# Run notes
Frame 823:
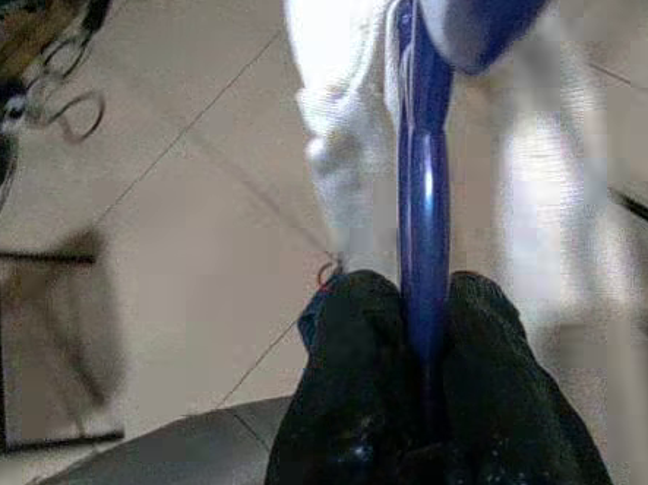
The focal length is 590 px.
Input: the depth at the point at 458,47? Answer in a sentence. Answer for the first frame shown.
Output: The z-distance from the camera to the point at 458,47 is 7 cm.
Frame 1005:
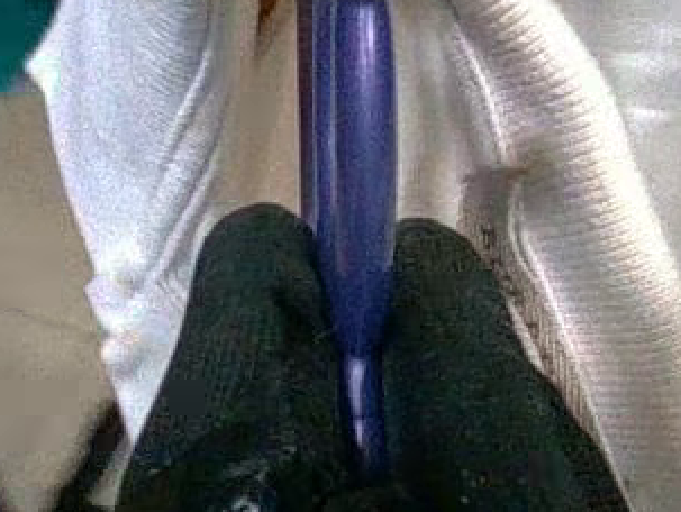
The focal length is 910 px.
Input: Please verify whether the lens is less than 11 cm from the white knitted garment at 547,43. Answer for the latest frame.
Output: yes
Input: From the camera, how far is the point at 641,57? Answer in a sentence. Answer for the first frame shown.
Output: The camera is separated from the point at 641,57 by 89 cm.
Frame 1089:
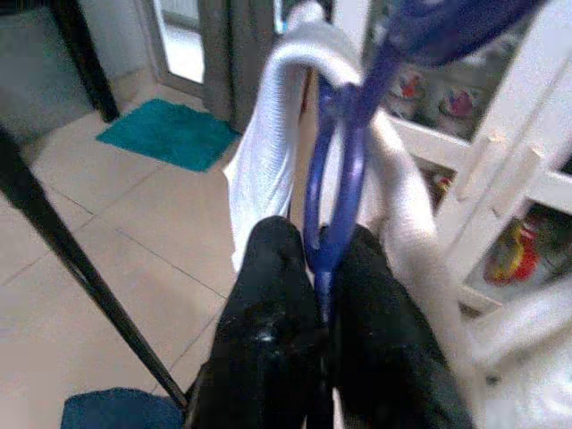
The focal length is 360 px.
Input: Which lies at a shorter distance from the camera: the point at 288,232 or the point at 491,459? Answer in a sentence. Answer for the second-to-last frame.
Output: Comparing how far the point at 288,232 and the point at 491,459 are from the camera, the nearer is the point at 491,459.
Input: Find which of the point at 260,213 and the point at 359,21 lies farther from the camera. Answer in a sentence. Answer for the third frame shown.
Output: Checking the point at 260,213 against the point at 359,21, the farther from the camera turns out to be the point at 359,21.
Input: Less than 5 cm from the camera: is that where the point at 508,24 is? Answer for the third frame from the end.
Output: no
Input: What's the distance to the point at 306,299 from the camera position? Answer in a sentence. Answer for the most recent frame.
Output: Measured from the camera, the point at 306,299 is 6 cm away.
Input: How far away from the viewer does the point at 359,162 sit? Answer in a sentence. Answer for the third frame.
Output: The camera is separated from the point at 359,162 by 7 cm.
